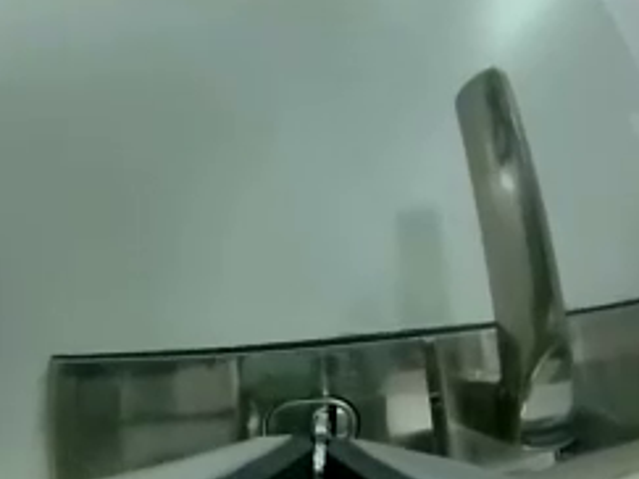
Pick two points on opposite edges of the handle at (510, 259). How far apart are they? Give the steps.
Real size ≈ 2.2 cm
Endpoints: (486, 262), (554, 254)
Size in the image = √((554 - 486)² + (262 - 254)²) = 68 px
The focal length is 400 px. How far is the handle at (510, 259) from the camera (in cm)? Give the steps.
Depth = focal length × real size / size in the image = 400 × 2.2 / 68 = 12.9 cm
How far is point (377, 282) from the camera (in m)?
0.18
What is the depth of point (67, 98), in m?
0.22
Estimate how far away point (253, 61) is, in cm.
22.5
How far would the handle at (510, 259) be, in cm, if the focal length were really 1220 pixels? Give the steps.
Depth = focal length × real size / size in the image = 1220 × 2.2 / 68 = 39.5 cm
